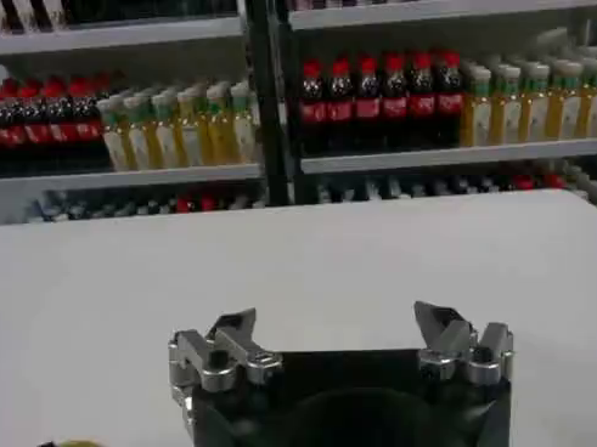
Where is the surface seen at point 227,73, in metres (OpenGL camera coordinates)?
(-0.227, 0.486, -1.310)

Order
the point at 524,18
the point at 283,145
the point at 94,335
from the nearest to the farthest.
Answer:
the point at 94,335 < the point at 283,145 < the point at 524,18

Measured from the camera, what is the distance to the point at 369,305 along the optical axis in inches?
14.46

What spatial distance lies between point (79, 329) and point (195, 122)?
2.605 feet

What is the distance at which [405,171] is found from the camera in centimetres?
125.7

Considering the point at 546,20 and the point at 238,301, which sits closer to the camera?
the point at 238,301

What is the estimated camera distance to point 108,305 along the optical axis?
413 mm

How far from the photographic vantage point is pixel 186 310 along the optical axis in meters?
0.391

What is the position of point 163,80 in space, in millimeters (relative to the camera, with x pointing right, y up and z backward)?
(-438, 466, -1330)

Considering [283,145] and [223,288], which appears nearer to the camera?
[223,288]

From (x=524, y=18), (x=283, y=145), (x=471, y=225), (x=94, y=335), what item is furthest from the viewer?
(x=524, y=18)

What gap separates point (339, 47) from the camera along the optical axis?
48.71 inches

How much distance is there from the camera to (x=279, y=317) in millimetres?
366

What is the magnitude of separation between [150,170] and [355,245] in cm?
81.3

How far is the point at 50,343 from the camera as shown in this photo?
1.210 feet

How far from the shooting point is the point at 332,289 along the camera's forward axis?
39.6 centimetres

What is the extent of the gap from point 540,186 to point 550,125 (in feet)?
0.568

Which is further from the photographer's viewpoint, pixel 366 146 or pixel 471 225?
pixel 366 146

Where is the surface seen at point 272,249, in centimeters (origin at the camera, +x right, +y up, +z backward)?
(-3.0, -3.2, -48.4)

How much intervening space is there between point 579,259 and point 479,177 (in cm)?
88.9

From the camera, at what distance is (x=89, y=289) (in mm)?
446

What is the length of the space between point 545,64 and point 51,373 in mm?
1205

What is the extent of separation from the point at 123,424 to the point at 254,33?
32.06 inches
